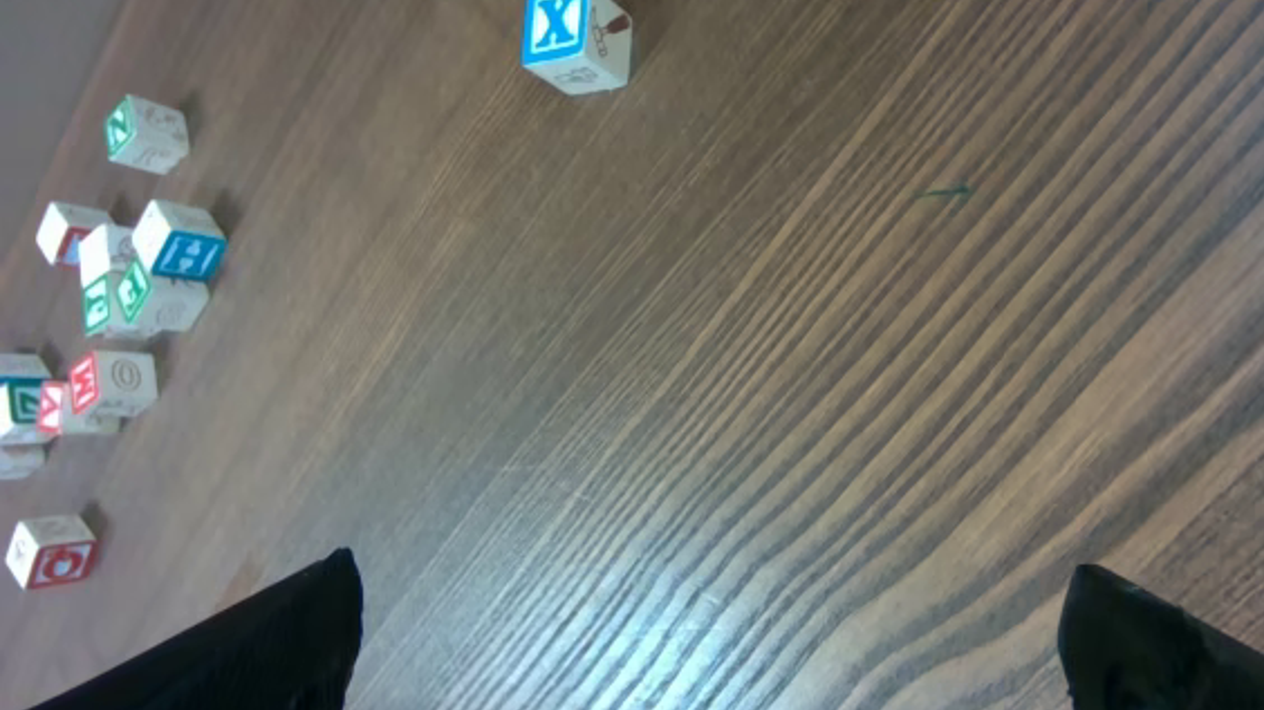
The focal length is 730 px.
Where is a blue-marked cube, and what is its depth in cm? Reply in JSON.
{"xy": [574, 23], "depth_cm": 26.4}
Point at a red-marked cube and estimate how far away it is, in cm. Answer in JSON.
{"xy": [52, 545], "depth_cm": 42.1}
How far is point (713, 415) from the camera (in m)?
0.26
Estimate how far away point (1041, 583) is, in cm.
20.5
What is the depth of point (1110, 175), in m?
0.21
